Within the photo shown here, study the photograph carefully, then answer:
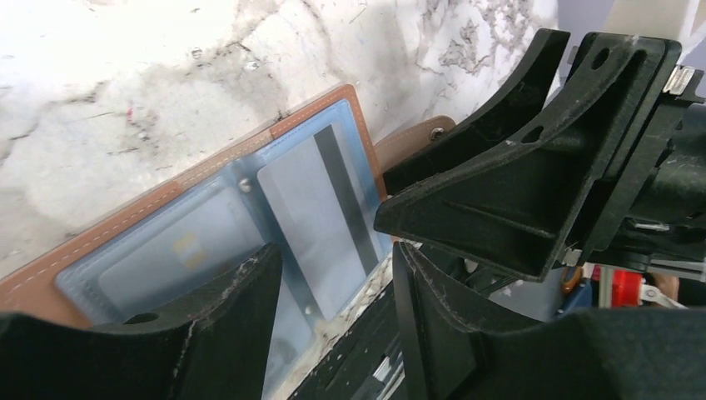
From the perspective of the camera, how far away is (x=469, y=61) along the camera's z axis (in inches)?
11.55

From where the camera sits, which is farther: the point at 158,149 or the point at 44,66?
the point at 158,149

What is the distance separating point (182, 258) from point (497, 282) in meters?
0.316

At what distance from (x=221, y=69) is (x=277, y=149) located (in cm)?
3.7

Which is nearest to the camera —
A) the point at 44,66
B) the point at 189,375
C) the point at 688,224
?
the point at 189,375

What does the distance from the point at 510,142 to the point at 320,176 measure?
8.4 cm

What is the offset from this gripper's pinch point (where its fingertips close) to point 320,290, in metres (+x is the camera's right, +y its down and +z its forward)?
(-0.011, 0.023, 0.027)

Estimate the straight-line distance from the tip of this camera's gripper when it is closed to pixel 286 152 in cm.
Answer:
4.7

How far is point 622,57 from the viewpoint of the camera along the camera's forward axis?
4.70 inches

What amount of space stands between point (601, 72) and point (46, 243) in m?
0.187

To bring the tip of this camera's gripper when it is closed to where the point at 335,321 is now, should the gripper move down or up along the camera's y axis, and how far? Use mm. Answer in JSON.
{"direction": "down", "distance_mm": 47}

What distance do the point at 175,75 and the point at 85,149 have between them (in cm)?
3.8

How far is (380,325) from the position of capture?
0.239 m

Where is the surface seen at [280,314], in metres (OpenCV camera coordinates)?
(-0.033, 0.049, 0.159)

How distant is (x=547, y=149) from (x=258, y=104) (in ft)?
0.393

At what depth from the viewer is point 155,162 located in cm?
12.4

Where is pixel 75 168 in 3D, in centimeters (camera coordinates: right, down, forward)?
(-8.5, -1.1, 10.7)

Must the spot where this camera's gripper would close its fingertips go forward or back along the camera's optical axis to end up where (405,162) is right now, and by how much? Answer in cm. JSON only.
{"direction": "forward", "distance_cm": 6.0}

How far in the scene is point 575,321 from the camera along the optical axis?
0.037m

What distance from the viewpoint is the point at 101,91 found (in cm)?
11.0

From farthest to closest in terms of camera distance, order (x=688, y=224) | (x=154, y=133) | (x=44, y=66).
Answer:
(x=688, y=224)
(x=154, y=133)
(x=44, y=66)

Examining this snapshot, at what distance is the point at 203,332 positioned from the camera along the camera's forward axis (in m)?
0.070

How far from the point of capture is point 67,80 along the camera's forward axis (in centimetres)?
10.4

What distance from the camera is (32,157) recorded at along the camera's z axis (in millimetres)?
100

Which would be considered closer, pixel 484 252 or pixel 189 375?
pixel 189 375

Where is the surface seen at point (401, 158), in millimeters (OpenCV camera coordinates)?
(27, -27, 215)
